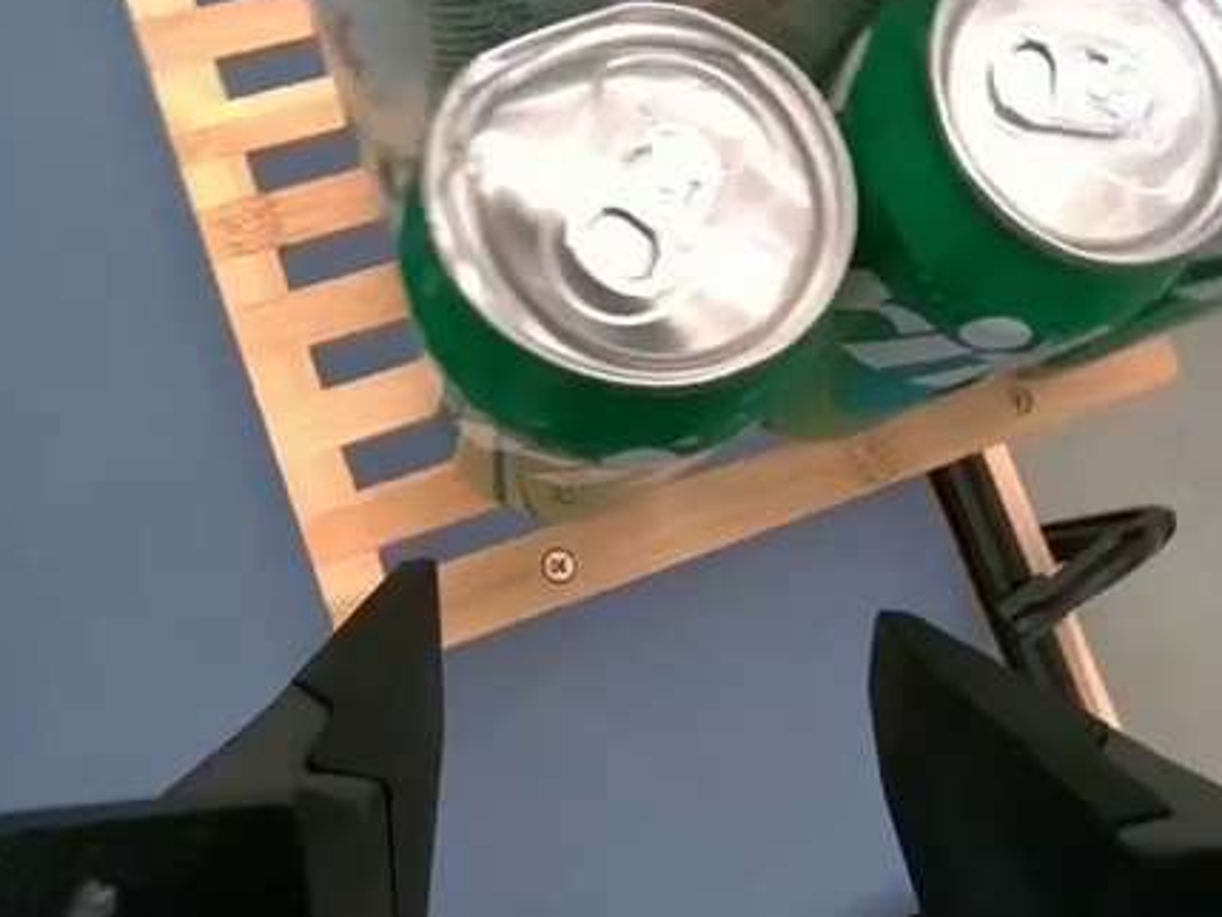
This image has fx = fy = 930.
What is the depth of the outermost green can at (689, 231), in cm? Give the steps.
Physical span ≈ 6.0 cm
Endpoints: (413, 313), (850, 184)
Span in the image = √((850 - 413)² + (313 - 184)²) = 456 px
Distance from the camera = focal length × physical span / span in the image = 930 × 6.0 / 456 = 12.2 cm
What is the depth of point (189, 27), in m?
0.237
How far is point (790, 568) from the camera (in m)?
0.418
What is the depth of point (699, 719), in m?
0.398
